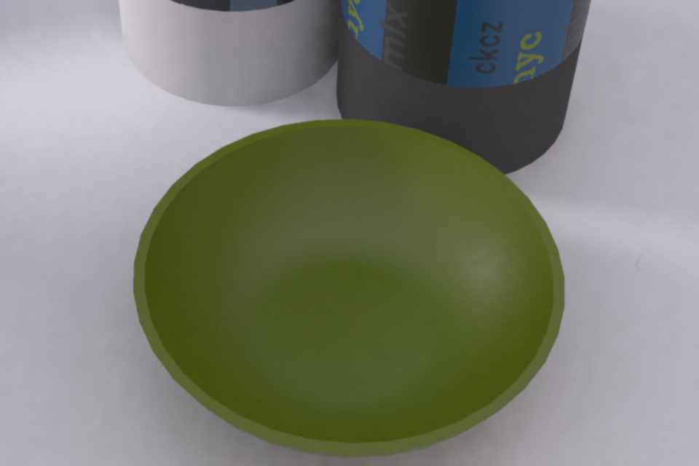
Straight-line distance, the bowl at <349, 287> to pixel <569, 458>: 80 mm.
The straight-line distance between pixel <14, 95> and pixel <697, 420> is 237 mm.
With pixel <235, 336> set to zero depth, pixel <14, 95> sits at 66 mm.
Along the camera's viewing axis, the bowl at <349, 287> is 422 mm out.
